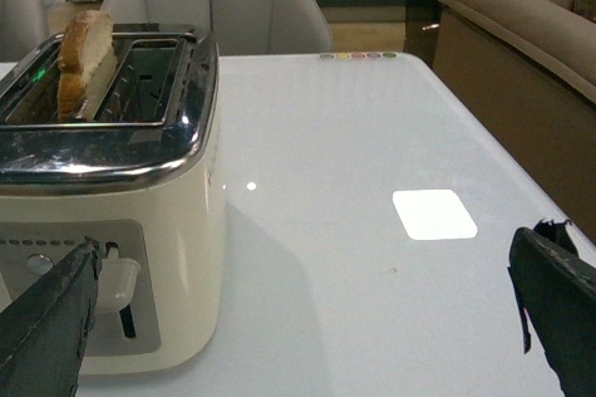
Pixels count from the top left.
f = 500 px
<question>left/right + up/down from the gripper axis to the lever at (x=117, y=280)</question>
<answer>Left: 7.2 centimetres; down: 12.1 centimetres</answer>
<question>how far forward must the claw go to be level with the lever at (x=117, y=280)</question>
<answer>10.4 centimetres</answer>
